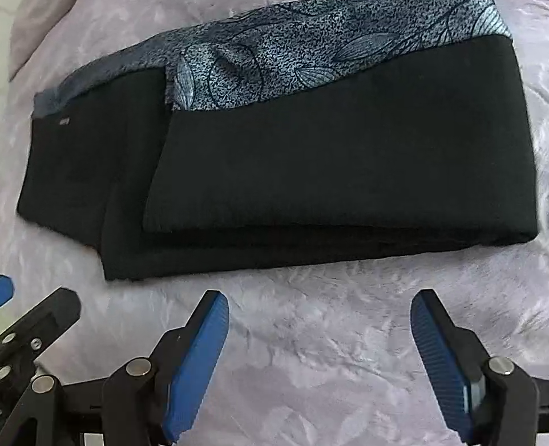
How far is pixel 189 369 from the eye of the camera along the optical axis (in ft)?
0.279

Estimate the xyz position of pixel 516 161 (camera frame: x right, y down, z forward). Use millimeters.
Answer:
(120, -30, 144)

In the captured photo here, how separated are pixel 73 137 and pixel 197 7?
0.202 m

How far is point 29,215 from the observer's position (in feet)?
1.311

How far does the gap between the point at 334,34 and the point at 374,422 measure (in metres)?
0.251

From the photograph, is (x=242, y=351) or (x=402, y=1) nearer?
(x=402, y=1)

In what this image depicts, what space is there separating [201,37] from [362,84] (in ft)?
0.494

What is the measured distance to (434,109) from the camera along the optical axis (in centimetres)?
16.8

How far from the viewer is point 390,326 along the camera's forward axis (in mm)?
189

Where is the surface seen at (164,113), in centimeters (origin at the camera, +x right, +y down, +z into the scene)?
(-9.4, -8.9, 27.4)

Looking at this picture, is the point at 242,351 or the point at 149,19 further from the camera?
the point at 149,19

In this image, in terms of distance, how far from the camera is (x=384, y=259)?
0.193 m

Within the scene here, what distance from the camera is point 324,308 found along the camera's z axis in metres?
0.209

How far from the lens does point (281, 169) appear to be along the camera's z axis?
201 mm

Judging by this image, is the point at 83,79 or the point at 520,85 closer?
the point at 520,85

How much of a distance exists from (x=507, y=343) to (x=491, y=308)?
0.024m

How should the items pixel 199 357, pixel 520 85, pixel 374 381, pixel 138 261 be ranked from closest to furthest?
pixel 199 357 < pixel 520 85 < pixel 374 381 < pixel 138 261

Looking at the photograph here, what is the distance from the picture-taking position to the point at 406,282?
186 mm

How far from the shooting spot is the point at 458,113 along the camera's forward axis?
16.1 cm

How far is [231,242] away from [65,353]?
0.983 ft

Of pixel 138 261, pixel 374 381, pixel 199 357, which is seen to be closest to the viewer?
pixel 199 357

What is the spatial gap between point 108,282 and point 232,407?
16.8 cm

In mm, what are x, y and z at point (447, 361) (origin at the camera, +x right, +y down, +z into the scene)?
(43, 36, 77)
